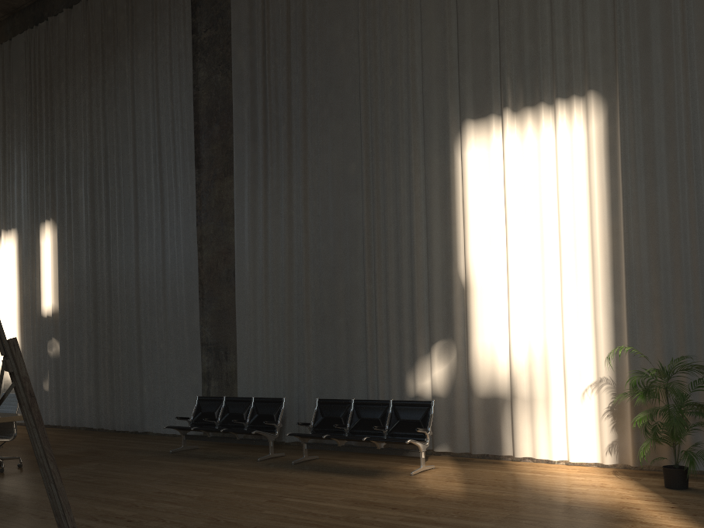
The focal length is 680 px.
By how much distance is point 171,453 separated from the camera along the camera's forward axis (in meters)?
10.0

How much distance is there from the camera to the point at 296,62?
1104 centimetres

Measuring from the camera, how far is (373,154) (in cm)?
997

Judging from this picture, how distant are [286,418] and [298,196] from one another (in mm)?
3458

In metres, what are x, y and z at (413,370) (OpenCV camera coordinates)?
(0.84, 1.47, 9.31)

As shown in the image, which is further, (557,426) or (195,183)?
(195,183)

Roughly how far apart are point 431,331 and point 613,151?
312 cm

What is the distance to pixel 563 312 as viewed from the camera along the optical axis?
8224 mm

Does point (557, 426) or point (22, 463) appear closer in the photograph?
point (557, 426)

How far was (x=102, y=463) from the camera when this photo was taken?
9.22 m

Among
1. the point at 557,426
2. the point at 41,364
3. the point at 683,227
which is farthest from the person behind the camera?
the point at 41,364

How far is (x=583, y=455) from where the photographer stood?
312 inches

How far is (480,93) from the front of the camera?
9.17 m

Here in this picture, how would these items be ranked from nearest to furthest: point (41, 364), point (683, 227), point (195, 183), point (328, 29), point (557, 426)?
point (683, 227)
point (557, 426)
point (328, 29)
point (195, 183)
point (41, 364)

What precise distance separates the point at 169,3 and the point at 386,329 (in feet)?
24.5

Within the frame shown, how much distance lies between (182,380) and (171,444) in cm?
128

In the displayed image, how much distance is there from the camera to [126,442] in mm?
11408

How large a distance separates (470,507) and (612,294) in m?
3.30

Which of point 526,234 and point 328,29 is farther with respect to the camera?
point 328,29

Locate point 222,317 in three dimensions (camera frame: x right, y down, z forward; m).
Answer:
(-2.23, 0.92, 11.69)

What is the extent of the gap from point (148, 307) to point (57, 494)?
1044 centimetres

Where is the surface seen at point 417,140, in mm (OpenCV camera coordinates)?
(893, -1671, 9660)

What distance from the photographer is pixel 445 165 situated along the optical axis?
9351mm
